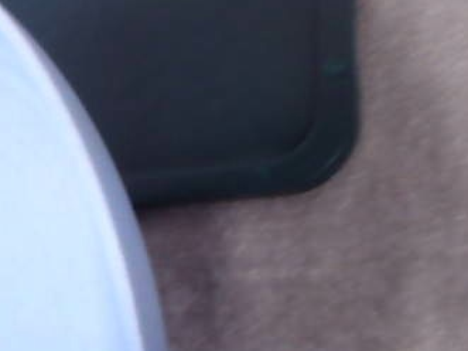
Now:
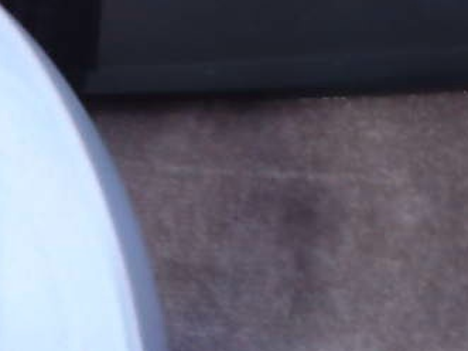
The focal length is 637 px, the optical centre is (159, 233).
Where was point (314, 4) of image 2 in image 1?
hidden
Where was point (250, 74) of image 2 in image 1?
hidden
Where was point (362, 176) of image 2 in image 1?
hidden
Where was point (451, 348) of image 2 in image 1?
out of view
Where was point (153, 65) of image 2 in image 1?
out of view
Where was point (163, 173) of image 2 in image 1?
out of view
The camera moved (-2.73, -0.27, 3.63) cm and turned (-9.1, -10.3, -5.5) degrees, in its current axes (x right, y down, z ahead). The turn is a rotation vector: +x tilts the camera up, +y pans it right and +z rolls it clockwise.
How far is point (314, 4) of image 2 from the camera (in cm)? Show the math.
In image 1: hidden, so can't triangulate
Estimated depth ≈ 21.0 cm
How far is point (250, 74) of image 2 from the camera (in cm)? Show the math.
In image 1: hidden, so can't triangulate
Estimated depth ≈ 22.1 cm
